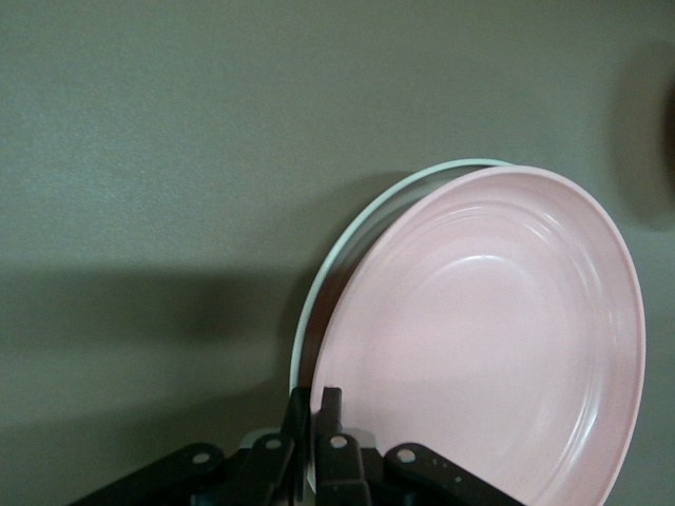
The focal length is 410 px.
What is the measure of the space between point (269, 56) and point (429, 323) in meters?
0.133

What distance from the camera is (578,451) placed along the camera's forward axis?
0.203 metres

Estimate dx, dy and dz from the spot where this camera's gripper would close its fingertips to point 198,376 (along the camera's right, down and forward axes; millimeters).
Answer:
(-49, -13, 5)

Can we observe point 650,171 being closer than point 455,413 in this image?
No

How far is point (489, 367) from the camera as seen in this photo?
0.622ft

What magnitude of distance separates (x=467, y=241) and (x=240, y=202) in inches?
3.82

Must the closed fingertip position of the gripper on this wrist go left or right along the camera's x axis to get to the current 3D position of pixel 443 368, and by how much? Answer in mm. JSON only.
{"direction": "right", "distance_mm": 55}

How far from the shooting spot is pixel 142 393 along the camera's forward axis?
0.527 feet

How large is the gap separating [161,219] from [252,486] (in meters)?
0.109

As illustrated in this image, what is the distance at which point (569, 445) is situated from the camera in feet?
0.668

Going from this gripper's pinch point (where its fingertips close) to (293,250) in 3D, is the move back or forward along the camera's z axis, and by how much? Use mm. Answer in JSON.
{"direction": "forward", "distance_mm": 19}

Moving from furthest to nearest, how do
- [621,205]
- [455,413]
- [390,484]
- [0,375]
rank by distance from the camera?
[621,205] > [455,413] > [0,375] > [390,484]

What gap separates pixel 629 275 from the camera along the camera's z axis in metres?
0.191

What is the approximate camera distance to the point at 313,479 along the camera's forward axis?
0.416 ft

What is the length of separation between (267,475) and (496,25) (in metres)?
0.242

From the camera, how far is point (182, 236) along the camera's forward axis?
164 millimetres

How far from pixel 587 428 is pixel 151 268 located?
220 mm

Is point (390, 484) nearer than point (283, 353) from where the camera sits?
Yes

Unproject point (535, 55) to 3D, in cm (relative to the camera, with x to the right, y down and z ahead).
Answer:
(11.3, -11.8, 23.5)

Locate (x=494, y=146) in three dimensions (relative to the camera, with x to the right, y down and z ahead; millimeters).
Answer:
(85, -62, 226)

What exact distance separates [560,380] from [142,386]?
194 millimetres

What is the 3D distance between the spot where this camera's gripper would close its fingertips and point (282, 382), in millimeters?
26

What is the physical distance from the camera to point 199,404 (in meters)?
0.169

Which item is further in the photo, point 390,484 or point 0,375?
point 0,375

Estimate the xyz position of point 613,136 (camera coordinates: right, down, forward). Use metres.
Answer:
(0.179, -0.080, 0.266)

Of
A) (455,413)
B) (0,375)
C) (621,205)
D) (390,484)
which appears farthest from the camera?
(621,205)

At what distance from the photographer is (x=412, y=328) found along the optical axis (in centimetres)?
17.0
